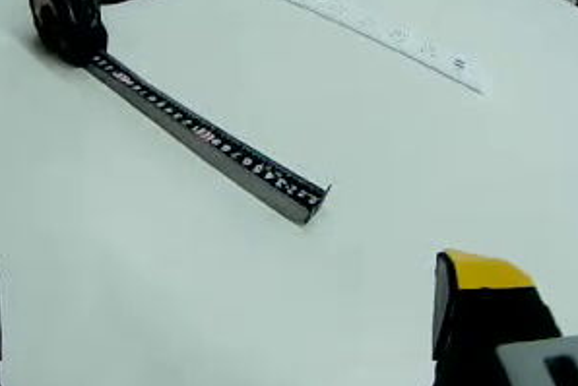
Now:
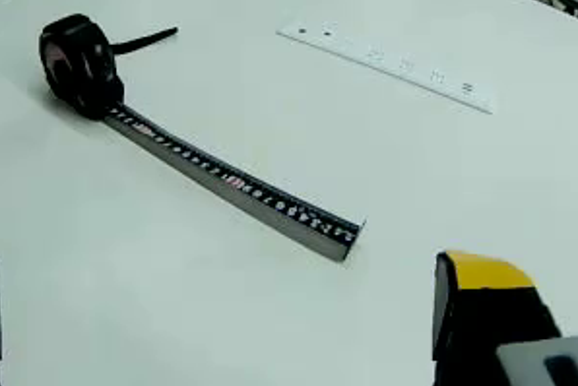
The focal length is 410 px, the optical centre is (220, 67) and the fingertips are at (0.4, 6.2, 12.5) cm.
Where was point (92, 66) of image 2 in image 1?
[76, 13]
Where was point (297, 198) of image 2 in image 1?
[265, 156]
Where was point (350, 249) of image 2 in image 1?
[314, 212]
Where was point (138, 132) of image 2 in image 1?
[117, 80]
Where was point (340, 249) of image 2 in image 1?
[303, 212]
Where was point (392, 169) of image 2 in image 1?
[371, 139]
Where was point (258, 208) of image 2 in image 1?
[227, 164]
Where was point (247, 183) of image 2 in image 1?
[216, 136]
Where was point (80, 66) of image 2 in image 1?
[64, 12]
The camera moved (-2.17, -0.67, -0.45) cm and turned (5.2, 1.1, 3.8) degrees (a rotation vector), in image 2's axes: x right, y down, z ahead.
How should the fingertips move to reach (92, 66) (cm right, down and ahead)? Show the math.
Match in image 1: (76, 13)
Lens distortion: too large to triangulate
Depth by eye: about 35.1 cm
Right of the camera: about -11.4 cm
Down from the camera: about 0.0 cm
Offset = (right, down, depth) - fingertips = (-11.4, 0.0, 35.1) - (0.4, 6.2, 12.5) = (-11.8, -6.2, 22.6) cm
Would closing now pinch that exact spot? no
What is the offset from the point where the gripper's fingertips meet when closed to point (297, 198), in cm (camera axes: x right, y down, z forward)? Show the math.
Match in image 1: (265, 156)
Lens distortion: too large to triangulate
Depth by eye: about 28.7 cm
Right of the camera: about 5.7 cm
Down from the camera: about 9.7 cm
Offset = (right, down, depth) - fingertips = (5.7, 9.7, 28.7) - (0.4, 6.2, 12.5) = (5.3, 3.5, 16.2) cm
Would closing now pinch that exact spot? no
